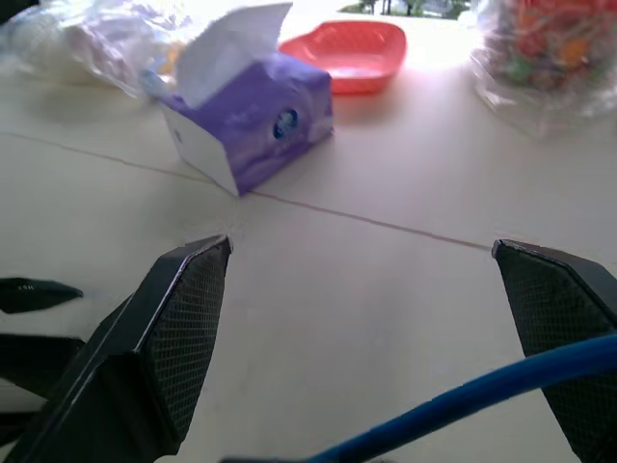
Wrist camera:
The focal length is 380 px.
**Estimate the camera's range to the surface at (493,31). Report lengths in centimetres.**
38.2 cm

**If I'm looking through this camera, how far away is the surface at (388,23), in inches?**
19.2 in

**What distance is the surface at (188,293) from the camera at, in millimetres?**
73 mm

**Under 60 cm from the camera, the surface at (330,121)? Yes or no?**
yes

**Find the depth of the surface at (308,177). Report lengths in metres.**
0.350 m

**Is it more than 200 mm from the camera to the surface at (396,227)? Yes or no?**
yes

